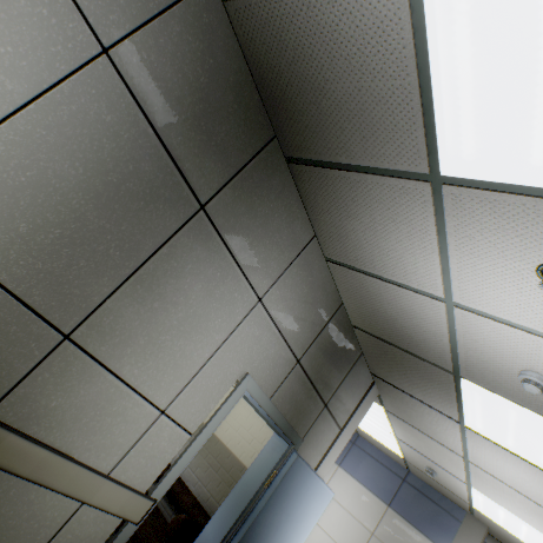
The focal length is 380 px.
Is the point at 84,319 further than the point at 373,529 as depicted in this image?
No

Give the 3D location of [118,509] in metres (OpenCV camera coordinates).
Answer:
(-0.97, 1.48, 2.37)

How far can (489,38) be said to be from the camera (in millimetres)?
1291

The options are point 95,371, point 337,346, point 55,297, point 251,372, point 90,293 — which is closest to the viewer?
point 55,297

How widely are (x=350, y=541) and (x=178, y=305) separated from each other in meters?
6.40

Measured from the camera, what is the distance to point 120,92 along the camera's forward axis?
1630 millimetres

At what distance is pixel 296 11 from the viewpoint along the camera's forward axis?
5.33ft

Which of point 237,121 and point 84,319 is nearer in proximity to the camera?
point 84,319

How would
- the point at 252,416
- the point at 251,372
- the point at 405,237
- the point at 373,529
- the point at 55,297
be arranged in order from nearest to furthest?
the point at 55,297 < the point at 405,237 < the point at 251,372 < the point at 252,416 < the point at 373,529

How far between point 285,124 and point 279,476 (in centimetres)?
315

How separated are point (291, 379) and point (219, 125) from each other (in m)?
2.30

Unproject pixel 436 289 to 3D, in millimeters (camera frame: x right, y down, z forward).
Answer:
(1039, 103, 2545)

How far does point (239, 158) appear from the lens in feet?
7.37

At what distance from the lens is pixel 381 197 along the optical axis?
7.24 ft

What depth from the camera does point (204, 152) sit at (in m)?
2.05

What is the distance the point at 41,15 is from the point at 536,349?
2995 millimetres

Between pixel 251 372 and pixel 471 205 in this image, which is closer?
pixel 471 205

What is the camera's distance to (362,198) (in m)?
2.32

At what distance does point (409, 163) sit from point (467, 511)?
21.9 feet

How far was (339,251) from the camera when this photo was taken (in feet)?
9.69

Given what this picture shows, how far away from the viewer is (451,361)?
124 inches

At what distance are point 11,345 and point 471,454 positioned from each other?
4575mm

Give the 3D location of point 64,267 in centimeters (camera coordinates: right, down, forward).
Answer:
(-99, -2, 170)
